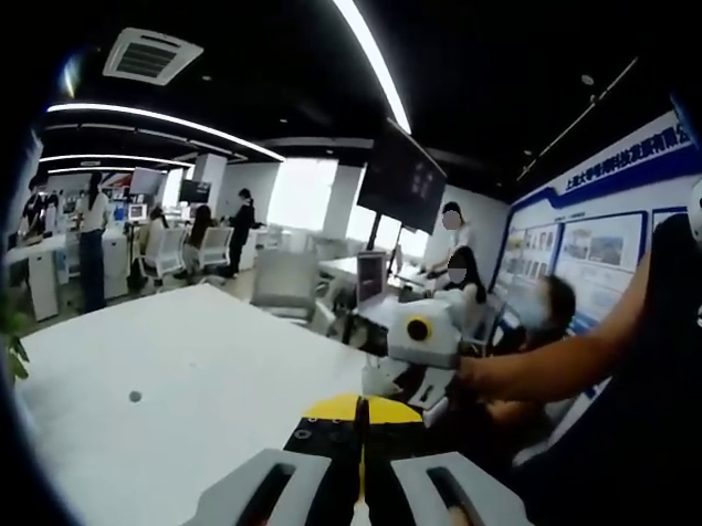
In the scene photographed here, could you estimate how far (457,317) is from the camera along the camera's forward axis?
225 mm

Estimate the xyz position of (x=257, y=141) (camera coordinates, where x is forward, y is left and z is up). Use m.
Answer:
(4.089, 1.944, 2.529)

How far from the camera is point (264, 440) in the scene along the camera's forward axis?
0.354 meters

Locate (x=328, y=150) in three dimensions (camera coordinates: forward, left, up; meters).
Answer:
(4.456, 0.478, 2.337)

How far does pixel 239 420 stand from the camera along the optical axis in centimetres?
38.4

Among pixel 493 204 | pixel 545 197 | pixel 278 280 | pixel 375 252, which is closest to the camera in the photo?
pixel 375 252

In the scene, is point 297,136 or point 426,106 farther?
point 297,136

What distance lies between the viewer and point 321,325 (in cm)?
146.8

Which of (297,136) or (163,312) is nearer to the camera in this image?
(163,312)

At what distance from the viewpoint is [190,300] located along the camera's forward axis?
0.863m

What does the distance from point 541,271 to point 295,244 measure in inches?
165.09

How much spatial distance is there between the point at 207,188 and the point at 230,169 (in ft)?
10.614

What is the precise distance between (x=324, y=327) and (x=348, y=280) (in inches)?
30.64

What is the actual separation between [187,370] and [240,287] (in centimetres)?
281.1

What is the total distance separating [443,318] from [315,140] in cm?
445.0

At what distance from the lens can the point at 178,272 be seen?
2.464 metres

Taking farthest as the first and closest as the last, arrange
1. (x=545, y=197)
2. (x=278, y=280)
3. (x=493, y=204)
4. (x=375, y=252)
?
(x=493, y=204) > (x=545, y=197) > (x=278, y=280) > (x=375, y=252)

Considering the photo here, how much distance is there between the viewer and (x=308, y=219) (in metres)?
4.973

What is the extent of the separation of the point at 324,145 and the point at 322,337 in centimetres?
403.3

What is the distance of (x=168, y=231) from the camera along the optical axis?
188.4 cm

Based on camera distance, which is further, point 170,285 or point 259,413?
point 170,285

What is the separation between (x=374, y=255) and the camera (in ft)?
3.413

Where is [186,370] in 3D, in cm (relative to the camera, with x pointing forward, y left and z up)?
(46.6, 45.3, -27.4)
